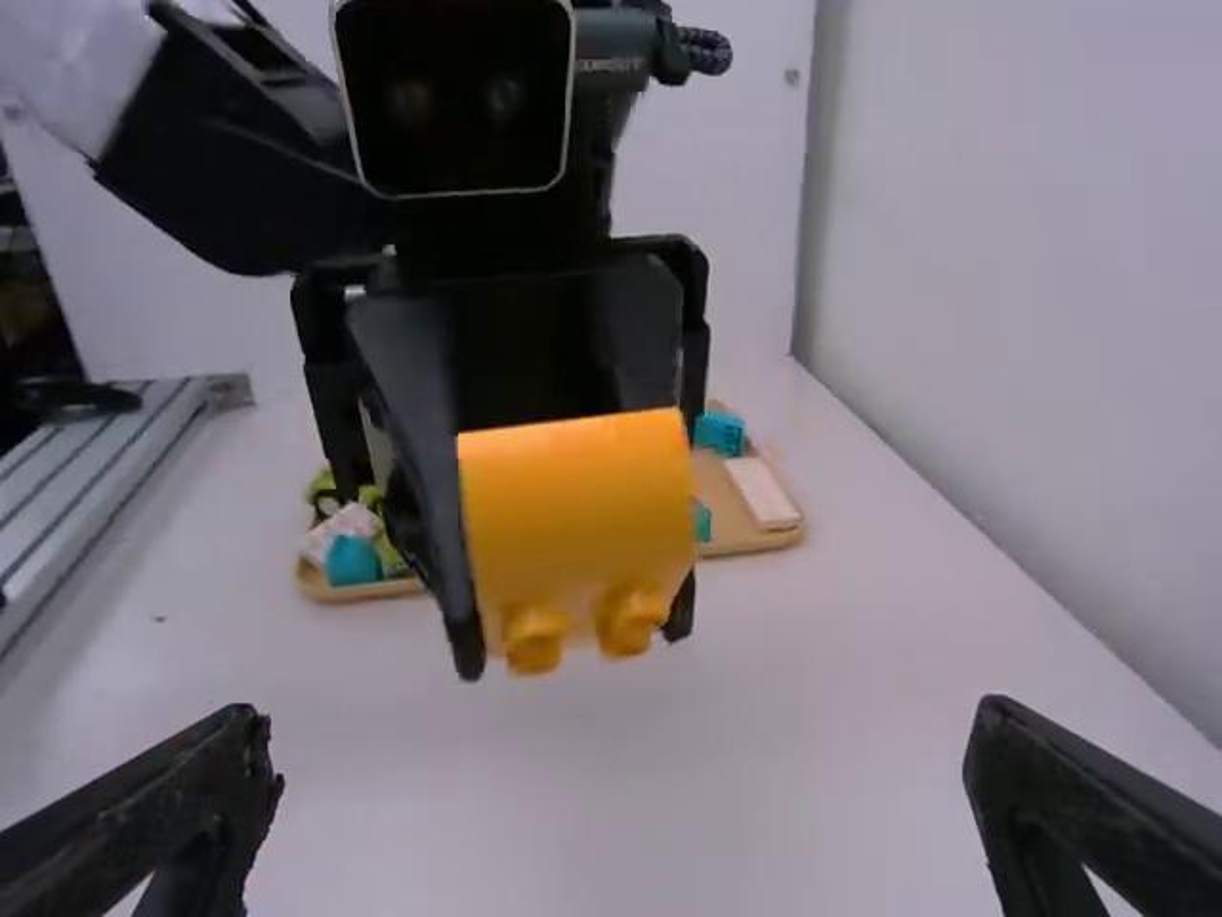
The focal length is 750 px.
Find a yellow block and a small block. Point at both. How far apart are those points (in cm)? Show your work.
Yellow block: at (575, 505), depth ≈ 9.8 cm
Small block: at (770, 505), depth ≈ 57.5 cm
Difference in the image plane ≈ 12.7 cm
Depth difference = 57.5 − 9.8 = 47.7 cm
Straight-line distance = √(difference in the image plane² + depth difference²) = √(12.7² + 47.7²) = 49.4 cm
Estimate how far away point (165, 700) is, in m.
0.43
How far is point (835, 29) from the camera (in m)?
0.74
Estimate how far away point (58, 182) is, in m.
0.71
